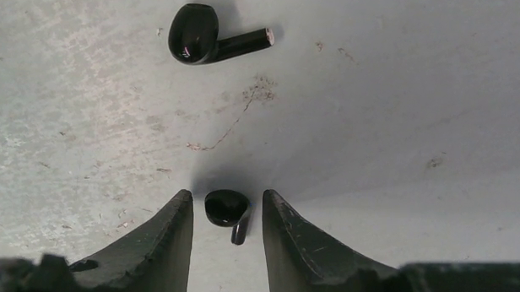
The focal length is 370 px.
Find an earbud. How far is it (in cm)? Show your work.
Position in the image: (196, 47)
Edges: (171, 24), (247, 53)
Size in the image = √((247 - 171)² + (53 - 24)²) = 81 px
True size ≈ 2.5 cm
Depth = focal length · true size / size in the image = 370 · 2.5 / 81 = 11.4 cm
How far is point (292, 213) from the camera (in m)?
0.112
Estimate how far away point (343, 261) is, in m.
0.075
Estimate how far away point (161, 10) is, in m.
0.114
